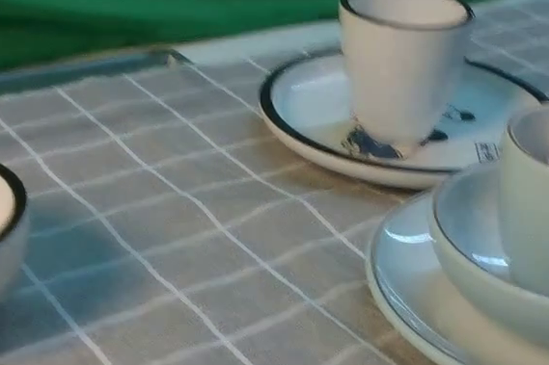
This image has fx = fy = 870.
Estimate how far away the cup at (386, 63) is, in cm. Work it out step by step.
Actual size ≈ 6.6 cm
Edges: (345, 55), (456, 78)
Size in the image = √((456 − 345)² + (78 − 55)²) = 113 px
Depth = focal length × actual size / size in the image = 870 × 6.6 / 113 = 50.8 cm
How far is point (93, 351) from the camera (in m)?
0.36
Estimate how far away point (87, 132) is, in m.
0.52
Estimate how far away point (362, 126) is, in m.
0.53
